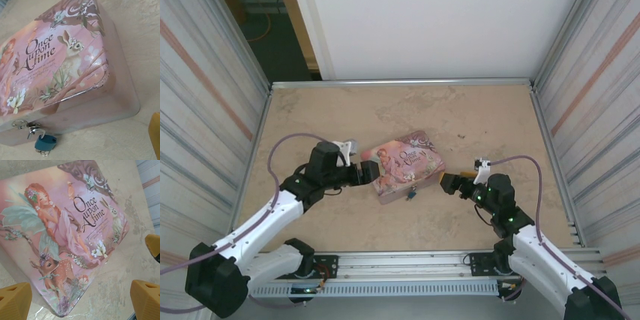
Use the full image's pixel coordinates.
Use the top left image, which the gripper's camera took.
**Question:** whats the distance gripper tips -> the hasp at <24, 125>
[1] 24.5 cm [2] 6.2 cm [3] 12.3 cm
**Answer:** 3

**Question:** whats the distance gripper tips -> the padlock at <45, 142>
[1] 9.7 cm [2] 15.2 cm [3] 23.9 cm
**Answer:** 2

